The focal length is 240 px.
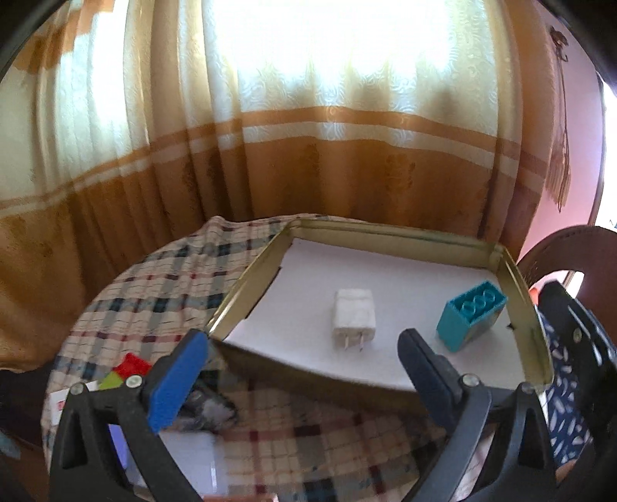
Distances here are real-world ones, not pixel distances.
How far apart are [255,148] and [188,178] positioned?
20.2cm

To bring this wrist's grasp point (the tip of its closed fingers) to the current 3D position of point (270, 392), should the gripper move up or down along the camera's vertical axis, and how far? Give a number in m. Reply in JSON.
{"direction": "down", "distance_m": 0.072}

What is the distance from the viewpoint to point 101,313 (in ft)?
0.776

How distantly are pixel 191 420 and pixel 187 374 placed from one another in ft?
0.282

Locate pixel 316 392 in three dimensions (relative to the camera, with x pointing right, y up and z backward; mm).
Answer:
(10, -93, -154)

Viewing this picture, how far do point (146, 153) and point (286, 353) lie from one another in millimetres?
645

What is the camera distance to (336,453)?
0.130m

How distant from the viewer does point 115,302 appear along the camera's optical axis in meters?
0.255

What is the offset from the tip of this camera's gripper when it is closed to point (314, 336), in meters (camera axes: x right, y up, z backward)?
(0.012, -0.032, -0.080)

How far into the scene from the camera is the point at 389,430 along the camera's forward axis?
0.139m

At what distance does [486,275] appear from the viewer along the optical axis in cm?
23.4

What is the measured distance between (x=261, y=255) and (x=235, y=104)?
37.3cm

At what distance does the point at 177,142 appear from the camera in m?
0.446

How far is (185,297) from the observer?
267mm

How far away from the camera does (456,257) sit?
0.833ft

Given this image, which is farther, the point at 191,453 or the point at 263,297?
the point at 263,297

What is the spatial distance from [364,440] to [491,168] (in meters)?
0.478

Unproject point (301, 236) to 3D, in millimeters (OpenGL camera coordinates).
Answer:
(0, 38, -321)

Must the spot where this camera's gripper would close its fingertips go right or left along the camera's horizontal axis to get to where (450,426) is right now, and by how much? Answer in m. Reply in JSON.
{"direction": "right", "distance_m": 0.048}

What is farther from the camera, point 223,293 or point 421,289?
point 223,293

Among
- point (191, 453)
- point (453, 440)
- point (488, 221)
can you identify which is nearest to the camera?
point (453, 440)

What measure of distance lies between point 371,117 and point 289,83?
0.612 feet

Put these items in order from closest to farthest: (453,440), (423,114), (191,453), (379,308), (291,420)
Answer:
(453,440)
(191,453)
(291,420)
(379,308)
(423,114)

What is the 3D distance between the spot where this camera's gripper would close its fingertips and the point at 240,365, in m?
0.079

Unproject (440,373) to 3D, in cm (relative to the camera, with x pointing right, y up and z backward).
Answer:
(5.1, -4.0, -6.9)

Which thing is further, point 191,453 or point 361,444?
point 361,444

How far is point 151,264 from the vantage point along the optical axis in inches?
12.69
